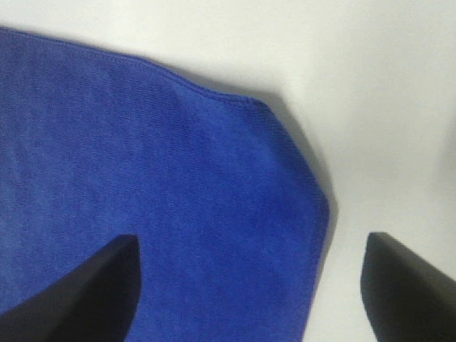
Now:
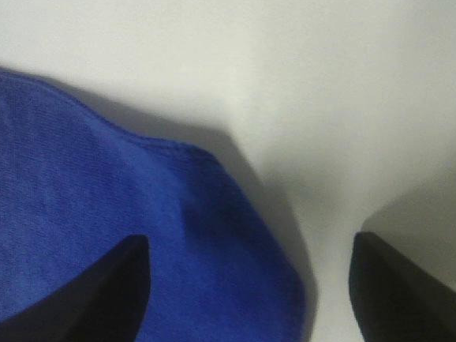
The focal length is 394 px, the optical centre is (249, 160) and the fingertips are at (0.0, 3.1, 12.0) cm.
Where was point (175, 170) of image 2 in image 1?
[245, 117]
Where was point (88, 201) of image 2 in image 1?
[168, 149]
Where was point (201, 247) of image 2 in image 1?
[254, 178]
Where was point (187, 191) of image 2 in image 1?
[251, 134]
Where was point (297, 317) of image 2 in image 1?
[323, 223]
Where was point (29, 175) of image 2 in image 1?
[122, 131]
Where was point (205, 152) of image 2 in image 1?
[266, 105]
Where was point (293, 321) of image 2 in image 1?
[320, 225]
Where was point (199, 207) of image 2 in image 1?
[257, 146]
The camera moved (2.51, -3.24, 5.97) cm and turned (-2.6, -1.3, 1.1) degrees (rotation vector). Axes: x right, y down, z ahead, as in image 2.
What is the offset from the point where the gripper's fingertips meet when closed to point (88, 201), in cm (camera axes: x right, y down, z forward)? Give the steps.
In image 1: (168, 149)
Lens distortion: small
Corrected for the turn = (168, 149) rotated by (2.6, 1.3, -1.1) degrees = (177, 133)
Disparity in x = 177 - 88 = 89 px
Pixels from centre = 177 - 249 = -72 px
Depth = (focal length · move right - pixels from centre · move ahead) / disparity = (394 · 2.51 - (-72) · 5.97) / 89 = (988.94 - (-429.84)) / 89 = 1418.78 / 89 = 15.9 cm
Right of the camera = (x - centre x) · depth / focal length = (88 - 249) · 15.9 / 394 = -6.5 cm
Down from the camera = (y - centre y) · depth / focal length = (201 - 160) · 15.9 / 394 = 1.7 cm
From the fingertips = (right, down, depth) - fingertips = (-6.5, 1.7, 15.9) - (0.0, 3.1, 12.0) = (-6.5, -1.4, 3.9) cm
Between the fingers? no
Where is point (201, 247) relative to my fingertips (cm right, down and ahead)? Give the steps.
In image 1: (254, 178)
Lens distortion: small
Corrected for the turn = (254, 178) rotated by (2.6, 1.3, -1.1) degrees = (263, 160)
Disparity in y = 160 - 247 = -87 px
Pixels from centre = 160 - 160 = 0 px
Depth = (focal length · move down - pixels from centre · move ahead) / disparity = (394 · (-3.24) - 0 · 5.97) / (-87) = (-1276.56 - 0) / (-87) = -1276.56 / (-87) = 14.7 cm
Right of the camera = (x - centre x) · depth / focal length = (201 - 249) · 14.7 / 394 = -1.8 cm
Down from the camera = (y - centre y) · depth / focal length = (247 - 160) · 14.7 / 394 = 3.2 cm
From the fingertips = (right, down, depth) - fingertips = (-1.8, 3.2, 14.7) - (0.0, 3.1, 12.0) = (-1.8, 0.1, 2.7) cm
Between the fingers? no
